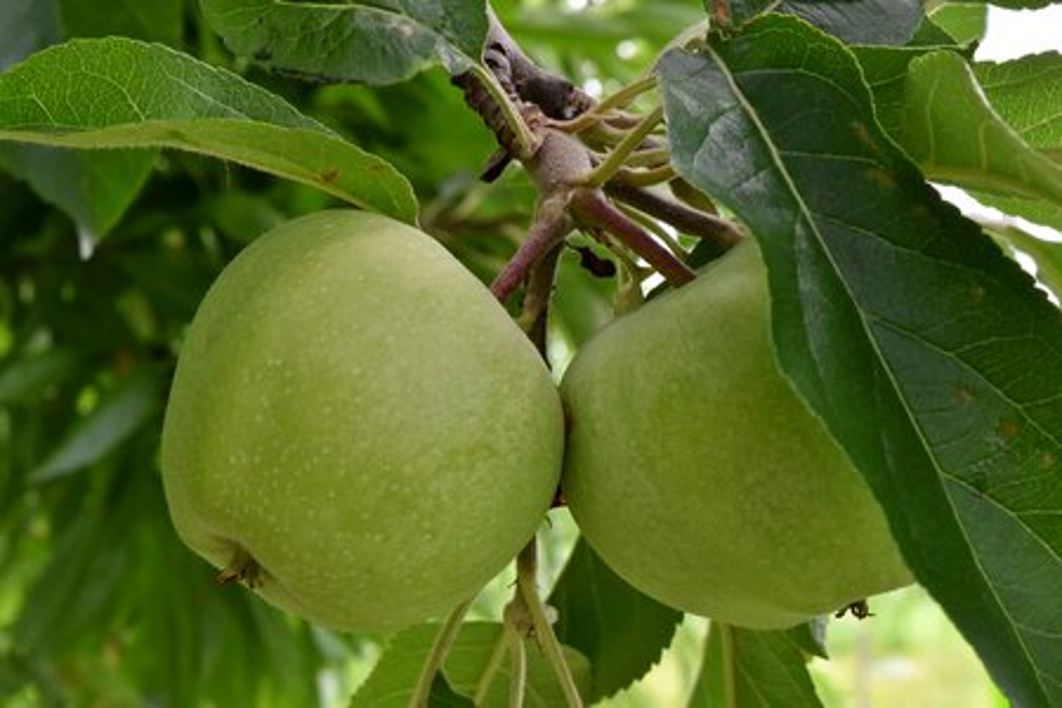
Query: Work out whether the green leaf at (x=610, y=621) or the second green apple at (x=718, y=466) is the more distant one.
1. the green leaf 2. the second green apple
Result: 1
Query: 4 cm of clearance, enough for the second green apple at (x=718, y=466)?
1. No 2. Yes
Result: 1
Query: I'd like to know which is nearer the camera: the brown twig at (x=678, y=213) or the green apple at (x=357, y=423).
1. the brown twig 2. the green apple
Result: 2
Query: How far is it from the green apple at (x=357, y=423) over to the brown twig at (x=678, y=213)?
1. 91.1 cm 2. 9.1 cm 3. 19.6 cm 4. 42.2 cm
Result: 2
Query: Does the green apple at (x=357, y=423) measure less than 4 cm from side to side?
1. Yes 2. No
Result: 2
